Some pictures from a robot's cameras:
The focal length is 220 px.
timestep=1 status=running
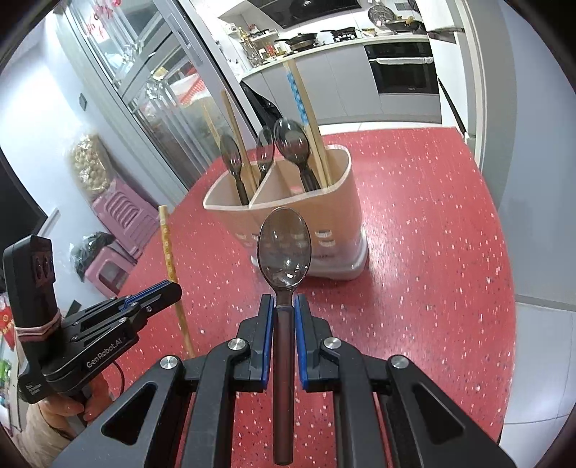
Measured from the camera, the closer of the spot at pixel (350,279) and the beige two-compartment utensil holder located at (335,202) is the beige two-compartment utensil holder located at (335,202).
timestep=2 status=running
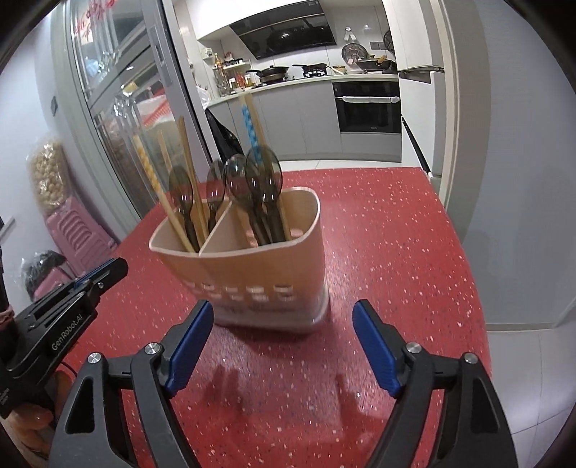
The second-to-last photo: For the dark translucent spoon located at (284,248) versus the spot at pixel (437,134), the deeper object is the spot at pixel (437,134).
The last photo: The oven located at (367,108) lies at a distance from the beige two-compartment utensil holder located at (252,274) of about 1822 mm.
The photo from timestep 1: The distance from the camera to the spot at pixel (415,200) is 284 mm.
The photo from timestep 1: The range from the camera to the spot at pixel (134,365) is 294 mm.
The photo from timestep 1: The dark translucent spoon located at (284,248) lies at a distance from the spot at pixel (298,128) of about 139 mm.
